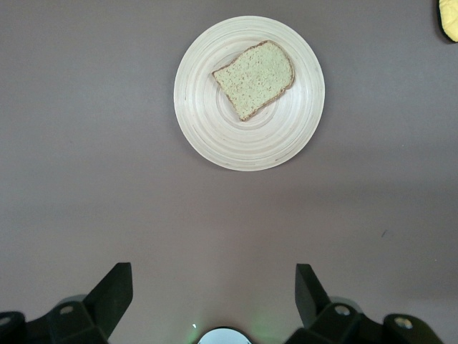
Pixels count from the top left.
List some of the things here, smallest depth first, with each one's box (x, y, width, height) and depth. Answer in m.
1. bread slice: [212, 40, 82, 81], 0.549 m
2. white round plate: [174, 16, 151, 155], 0.589 m

